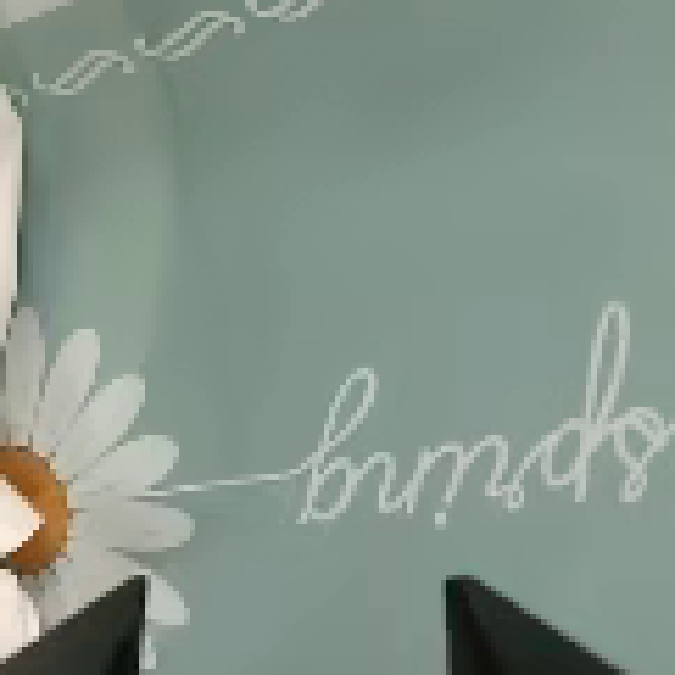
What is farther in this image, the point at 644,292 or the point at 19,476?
the point at 19,476

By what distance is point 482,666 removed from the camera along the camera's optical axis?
0.173 metres

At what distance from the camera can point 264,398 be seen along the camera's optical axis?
341mm

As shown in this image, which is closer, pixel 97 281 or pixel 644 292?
pixel 644 292

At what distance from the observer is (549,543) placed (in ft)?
1.016

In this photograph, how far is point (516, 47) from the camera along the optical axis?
300 mm

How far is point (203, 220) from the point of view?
13.52 inches

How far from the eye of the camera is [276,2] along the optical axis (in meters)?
0.327

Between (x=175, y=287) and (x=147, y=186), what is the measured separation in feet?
0.094

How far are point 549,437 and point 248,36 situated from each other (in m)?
0.128

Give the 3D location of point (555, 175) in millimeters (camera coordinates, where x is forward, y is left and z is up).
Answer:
(299, -50, 37)

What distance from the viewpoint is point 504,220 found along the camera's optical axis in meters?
0.306

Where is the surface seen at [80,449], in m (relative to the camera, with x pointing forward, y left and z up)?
(0.370, 0.075, -0.033)

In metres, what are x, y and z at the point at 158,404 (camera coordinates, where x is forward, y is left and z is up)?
(0.356, 0.050, -0.019)

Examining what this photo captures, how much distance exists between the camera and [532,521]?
12.24 inches

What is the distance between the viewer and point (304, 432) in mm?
337

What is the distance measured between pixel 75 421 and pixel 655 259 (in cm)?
17.3

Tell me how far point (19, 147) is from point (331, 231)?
4.00 inches

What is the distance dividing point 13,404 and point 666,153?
20.3 centimetres

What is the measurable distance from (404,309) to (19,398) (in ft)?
0.422
